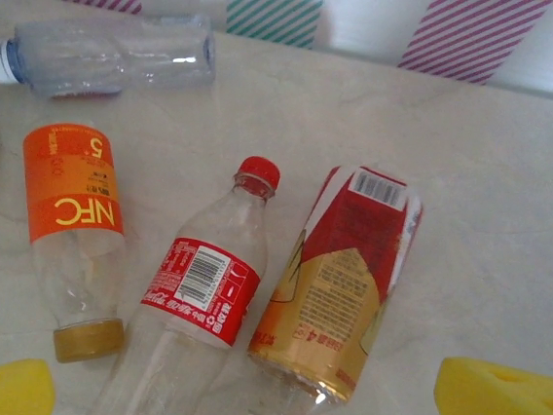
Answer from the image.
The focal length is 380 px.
Should a gripper that must stay clear of the red-label bottle located at <193, 312> avoid moving right from the red-and-gold bottle located at <339, 282>, as seen by the camera?

no

Counting pixel rows from the top of the image, which of the orange NFC bottle located at <76, 234> or the red-label bottle located at <193, 312> has the lower row index?

the orange NFC bottle

Sorting detections by x descending, would the red-label bottle located at <193, 312> come before or after an object sitting exactly at the image centre?

after

Hauling the red-and-gold bottle located at <339, 282> over to the orange NFC bottle located at <76, 234>, which side of the red-and-gold bottle located at <339, 282> is the leading side, left or right?

left

